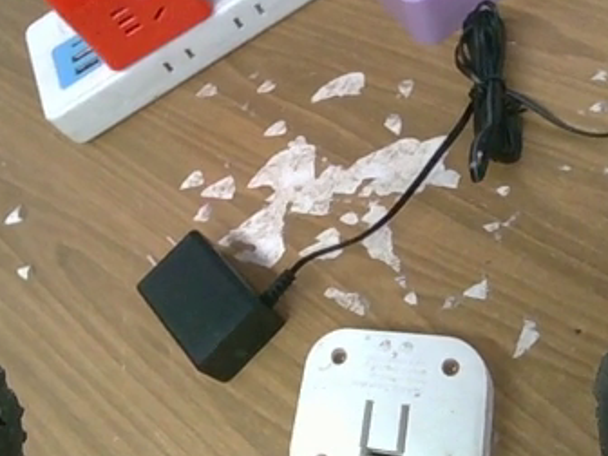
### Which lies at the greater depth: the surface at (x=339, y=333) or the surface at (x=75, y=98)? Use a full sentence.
Between the surface at (x=75, y=98) and the surface at (x=339, y=333), the one that lies farther from the camera is the surface at (x=75, y=98).

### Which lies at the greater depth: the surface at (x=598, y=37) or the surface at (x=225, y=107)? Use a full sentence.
Between the surface at (x=225, y=107) and the surface at (x=598, y=37), the one that lies farther from the camera is the surface at (x=225, y=107).

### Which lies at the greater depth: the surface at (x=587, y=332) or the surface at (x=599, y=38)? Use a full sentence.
Between the surface at (x=599, y=38) and the surface at (x=587, y=332), the one that lies farther from the camera is the surface at (x=599, y=38).

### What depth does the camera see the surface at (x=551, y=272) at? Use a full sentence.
The surface at (x=551, y=272) appears at a camera distance of 25.7 centimetres.

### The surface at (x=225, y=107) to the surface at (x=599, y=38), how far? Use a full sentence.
Measured point to point, the surface at (x=225, y=107) and the surface at (x=599, y=38) are 17.5 centimetres apart.

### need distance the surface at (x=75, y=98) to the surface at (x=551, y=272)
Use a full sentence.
Taking depth into account, the surface at (x=75, y=98) and the surface at (x=551, y=272) are 23.8 centimetres apart.

